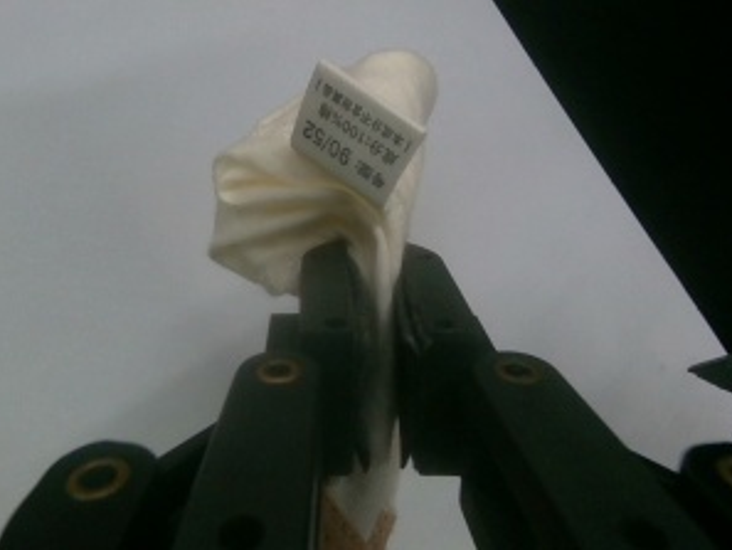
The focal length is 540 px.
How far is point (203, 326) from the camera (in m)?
0.265
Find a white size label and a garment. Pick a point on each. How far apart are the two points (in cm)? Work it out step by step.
White size label: pixel (358, 141), depth ≈ 9.3 cm
Garment: pixel (309, 205), depth ≈ 10.6 cm
Offset in the image plane ≈ 1.3 cm
Depth offset = 10.6 − 9.3 = 1.3 cm
Total distance = √(offset in the image plane² + depth offset²) = √(1.3² + 1.3²) = 1.8 cm
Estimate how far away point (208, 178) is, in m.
0.294
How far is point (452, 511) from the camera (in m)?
0.289
